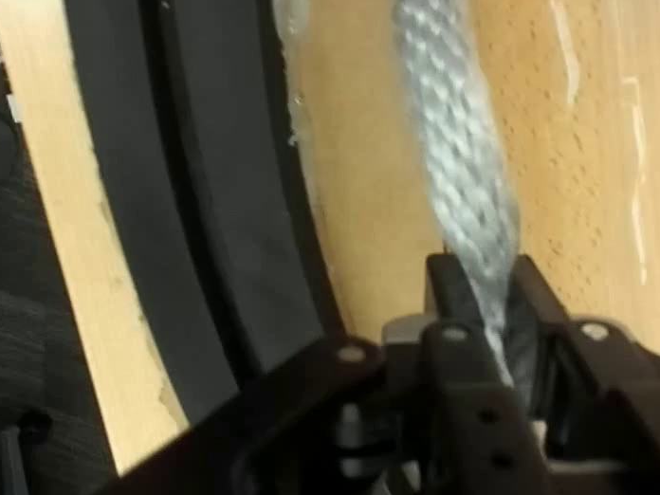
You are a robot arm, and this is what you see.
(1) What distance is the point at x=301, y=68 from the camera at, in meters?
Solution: 0.227
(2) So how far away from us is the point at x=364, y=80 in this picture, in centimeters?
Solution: 22.2
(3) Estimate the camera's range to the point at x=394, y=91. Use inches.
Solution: 8.7
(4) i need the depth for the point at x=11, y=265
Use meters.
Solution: 1.533
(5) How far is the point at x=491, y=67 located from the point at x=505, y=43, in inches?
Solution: 0.4
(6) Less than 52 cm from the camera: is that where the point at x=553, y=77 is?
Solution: Yes.
